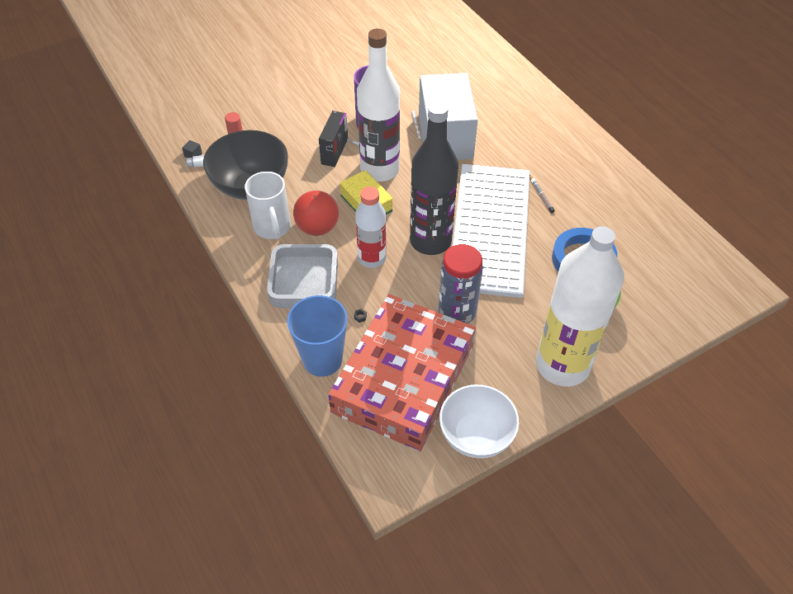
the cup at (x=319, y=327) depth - 4 ft
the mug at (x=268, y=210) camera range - 5 ft
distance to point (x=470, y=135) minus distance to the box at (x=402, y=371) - 1 ft
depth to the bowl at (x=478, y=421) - 4 ft
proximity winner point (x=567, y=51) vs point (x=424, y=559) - point (x=424, y=559)
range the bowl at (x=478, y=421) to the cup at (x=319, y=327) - 1 ft
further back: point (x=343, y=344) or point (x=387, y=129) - point (x=387, y=129)
